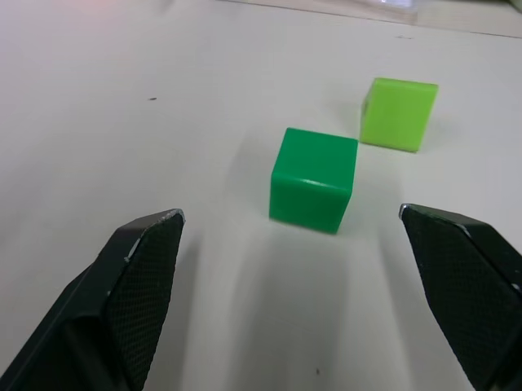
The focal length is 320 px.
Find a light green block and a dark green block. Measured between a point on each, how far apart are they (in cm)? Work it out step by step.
Light green block: pixel (399, 112), depth ≈ 15.3 cm
Dark green block: pixel (314, 180), depth ≈ 11.3 cm
Difference in the image plane ≈ 5.9 cm
Depth difference = 15.3 − 11.3 = 4.0 cm
Straight-line distance = √(difference in the image plane² + depth difference²) = √(5.9² + 4.0²) = 7.1 cm
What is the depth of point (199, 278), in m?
0.118
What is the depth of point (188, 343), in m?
0.103
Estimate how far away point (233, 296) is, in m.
0.114
